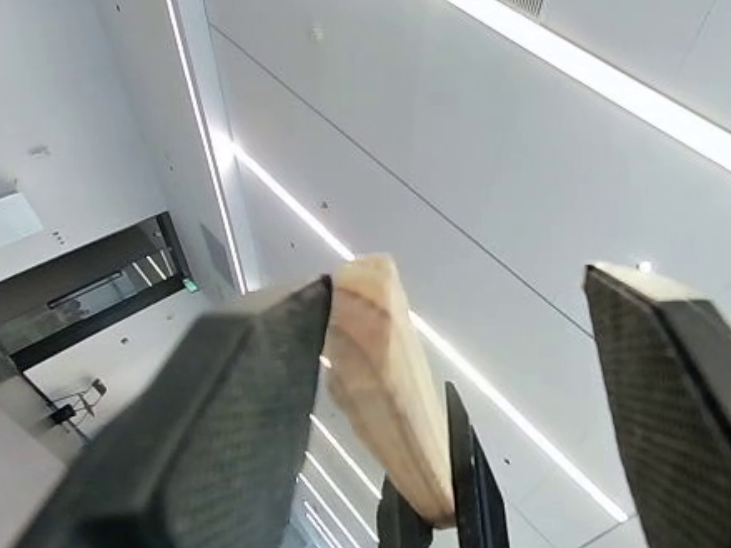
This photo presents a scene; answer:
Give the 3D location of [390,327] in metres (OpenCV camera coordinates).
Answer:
(0.006, 0.013, 0.121)

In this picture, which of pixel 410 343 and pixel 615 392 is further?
pixel 410 343

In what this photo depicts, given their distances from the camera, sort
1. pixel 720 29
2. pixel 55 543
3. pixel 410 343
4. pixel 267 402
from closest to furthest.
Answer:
pixel 55 543 → pixel 267 402 → pixel 410 343 → pixel 720 29

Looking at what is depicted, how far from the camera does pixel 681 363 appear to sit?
0.06 metres

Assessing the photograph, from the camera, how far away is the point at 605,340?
8.7 cm

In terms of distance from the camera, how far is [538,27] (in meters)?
1.52

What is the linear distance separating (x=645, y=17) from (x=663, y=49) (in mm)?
100

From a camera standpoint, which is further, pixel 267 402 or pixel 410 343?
pixel 410 343

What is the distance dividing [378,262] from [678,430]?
0.08 m

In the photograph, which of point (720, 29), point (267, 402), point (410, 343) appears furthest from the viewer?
point (720, 29)

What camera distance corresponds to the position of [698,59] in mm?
1223

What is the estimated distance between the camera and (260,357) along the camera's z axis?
7.5 cm

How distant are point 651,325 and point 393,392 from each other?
71 mm

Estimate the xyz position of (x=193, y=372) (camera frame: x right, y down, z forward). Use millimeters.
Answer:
(-21, 12, 67)

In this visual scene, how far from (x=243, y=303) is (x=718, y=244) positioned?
5.583ft

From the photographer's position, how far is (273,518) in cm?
7.9

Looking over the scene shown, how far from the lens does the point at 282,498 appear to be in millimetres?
82

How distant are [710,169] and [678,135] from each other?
131mm

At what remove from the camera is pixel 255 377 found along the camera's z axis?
7.3cm

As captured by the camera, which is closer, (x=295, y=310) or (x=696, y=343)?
(x=696, y=343)

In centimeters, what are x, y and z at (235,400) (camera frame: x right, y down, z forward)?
(-1.6, 1.6, 6.8)

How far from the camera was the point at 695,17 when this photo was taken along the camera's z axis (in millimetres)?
1189
